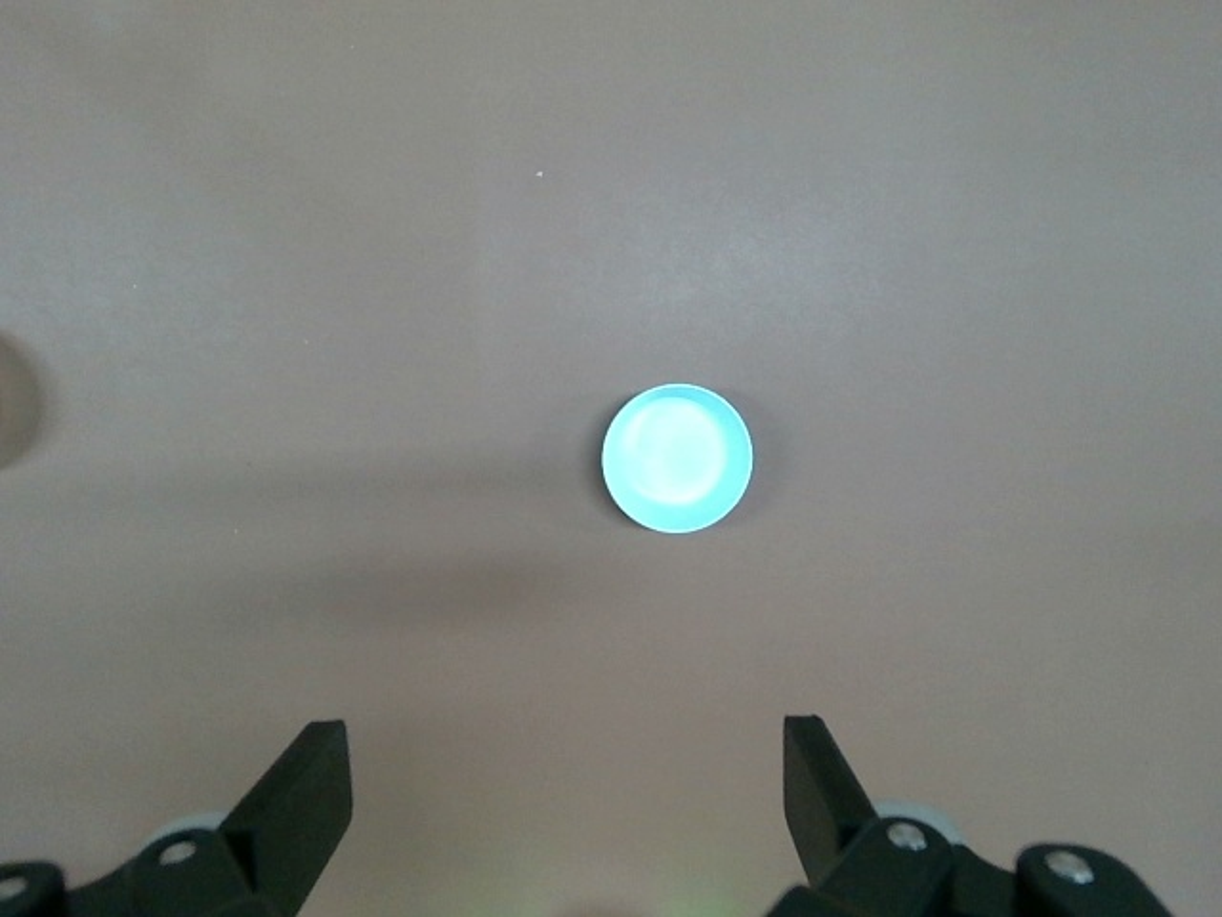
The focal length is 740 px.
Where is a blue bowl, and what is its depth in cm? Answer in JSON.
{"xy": [676, 459], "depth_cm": 62.3}
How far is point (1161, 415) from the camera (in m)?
0.630
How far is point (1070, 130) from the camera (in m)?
0.594
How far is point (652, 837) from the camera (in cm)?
68.1
